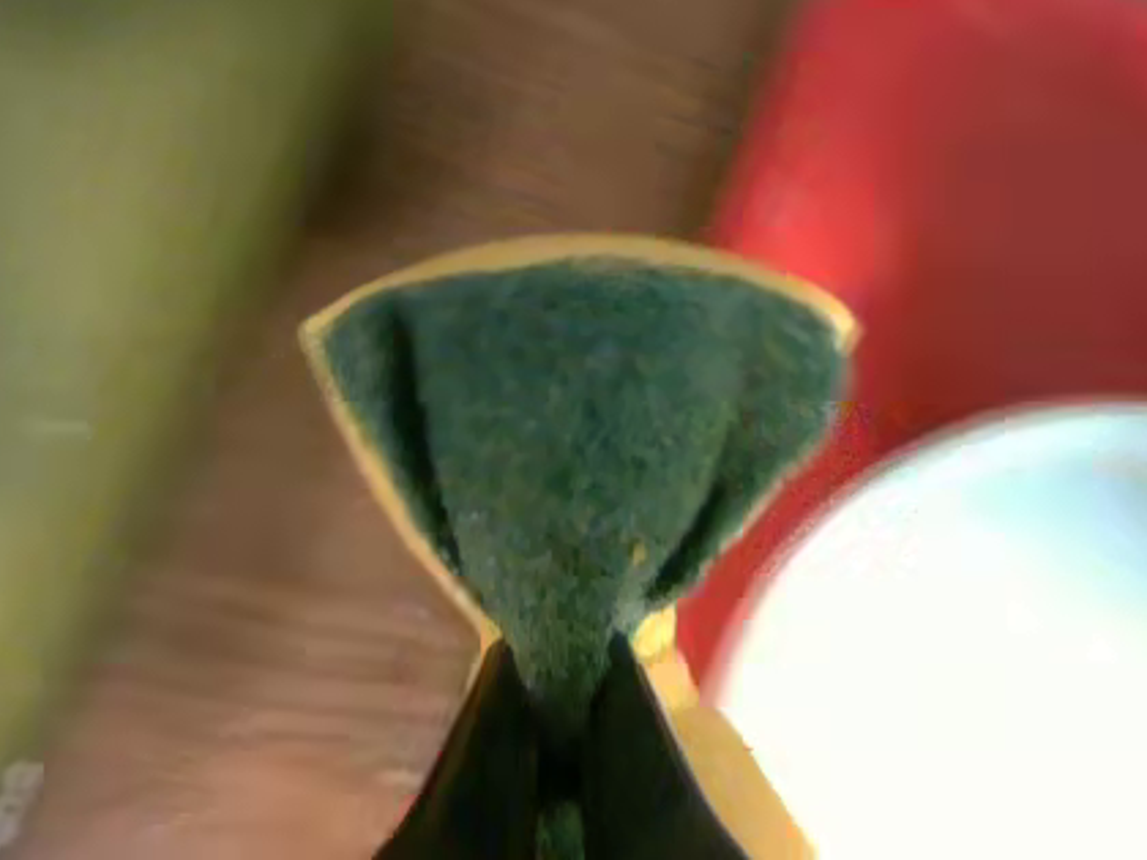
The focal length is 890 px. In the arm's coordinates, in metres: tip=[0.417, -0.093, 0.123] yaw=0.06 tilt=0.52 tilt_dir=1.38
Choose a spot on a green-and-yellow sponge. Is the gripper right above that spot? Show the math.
Green-and-yellow sponge: pixel (583, 424)
Where the gripper would land: (495, 528)
Error right in the image ≈ 0.001 m
Error up in the image ≈ 0.028 m
Image right, in the arm's axes = (cos(yaw), sin(yaw)) = (cos(0.06), sin(0.06)) = (0.998, 0.060)
Image up, in the arm's axes = (-sin(yaw), cos(yaw)) = (-0.060, 0.998)
Move = error right * image right + error up * image up = 0.001 * (0.998, 0.060) + 0.028 * (-0.060, 0.998) = (-0.001, 0.028) m
Goal = tip + move = (0.417, -0.093) + (-0.001, 0.028) = (0.416, -0.065) m
Length of the move = sqrt((-0.001)^2 + 0.028^2) = 0.028 m
Lined up (within 0.02 m)? 0.028 >= 0.02, so no
